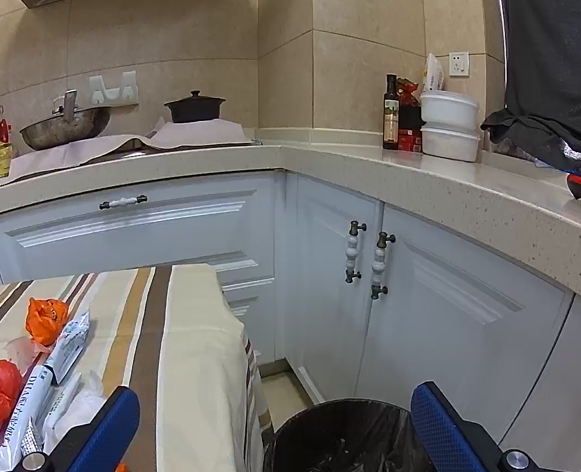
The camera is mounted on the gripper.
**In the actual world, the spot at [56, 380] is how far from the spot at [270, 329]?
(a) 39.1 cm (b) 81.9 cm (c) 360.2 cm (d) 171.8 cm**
(b)

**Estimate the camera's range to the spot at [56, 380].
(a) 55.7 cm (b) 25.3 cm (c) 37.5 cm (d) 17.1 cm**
(b)

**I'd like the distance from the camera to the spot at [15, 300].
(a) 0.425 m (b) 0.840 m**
(a)

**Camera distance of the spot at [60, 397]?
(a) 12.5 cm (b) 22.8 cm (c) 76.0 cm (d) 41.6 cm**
(b)

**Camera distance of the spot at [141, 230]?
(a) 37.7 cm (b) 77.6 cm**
(b)

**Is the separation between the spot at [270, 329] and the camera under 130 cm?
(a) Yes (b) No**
(a)

